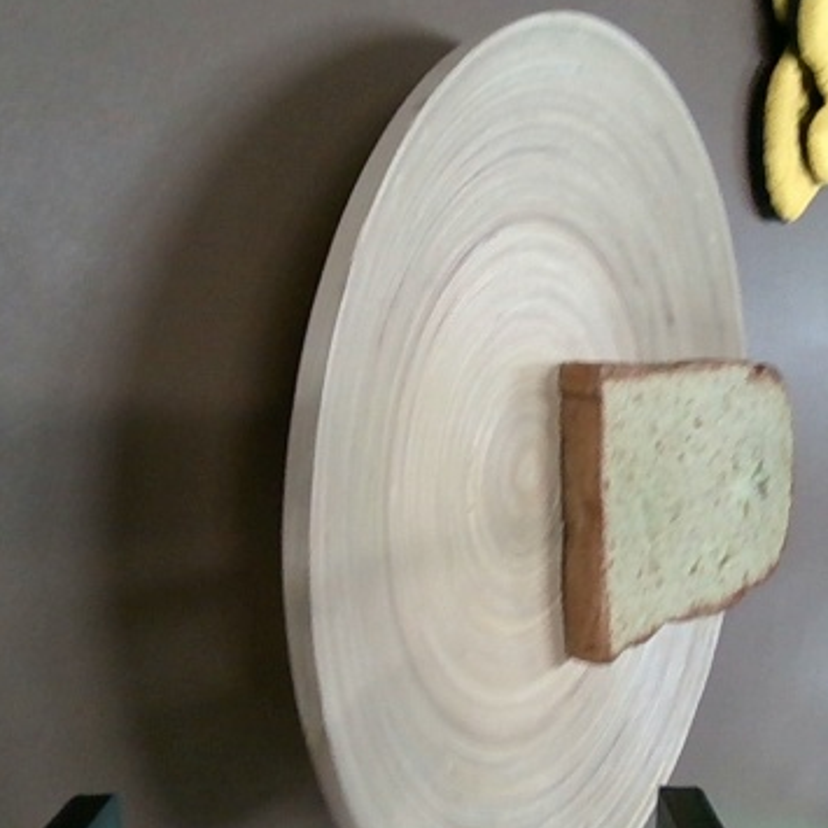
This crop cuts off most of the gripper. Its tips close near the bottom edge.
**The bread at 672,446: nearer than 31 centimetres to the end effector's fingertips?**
Yes.

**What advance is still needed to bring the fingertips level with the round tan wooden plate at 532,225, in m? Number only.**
0.157

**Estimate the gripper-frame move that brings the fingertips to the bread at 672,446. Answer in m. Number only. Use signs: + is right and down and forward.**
[0.100, -0.053, 0.209]

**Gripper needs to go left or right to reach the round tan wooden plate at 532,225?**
right

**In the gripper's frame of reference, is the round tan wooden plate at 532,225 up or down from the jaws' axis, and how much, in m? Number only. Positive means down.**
-0.132

